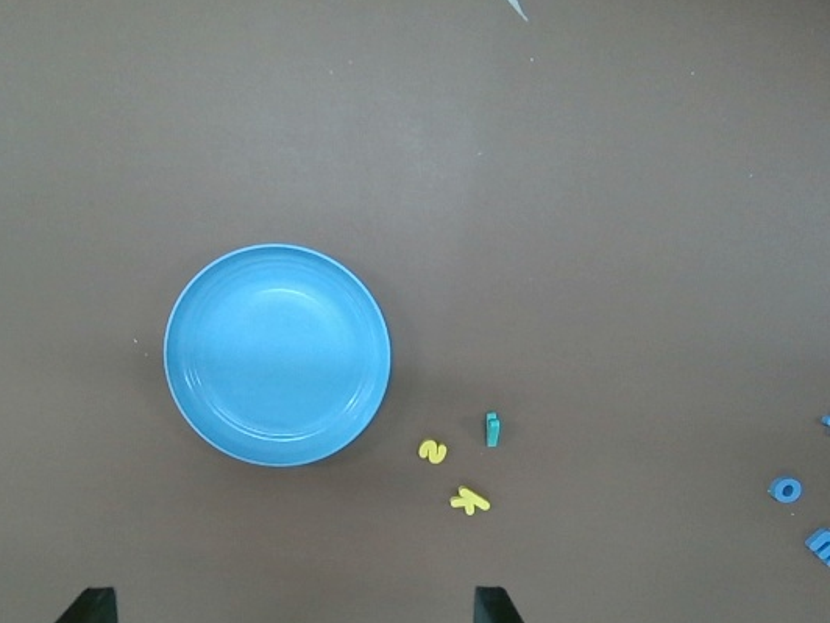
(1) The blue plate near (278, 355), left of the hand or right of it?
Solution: Left.
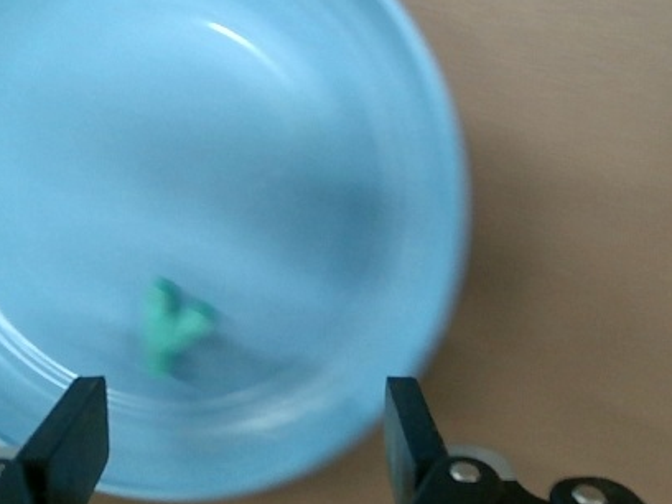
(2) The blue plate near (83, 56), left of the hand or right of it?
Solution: Left.
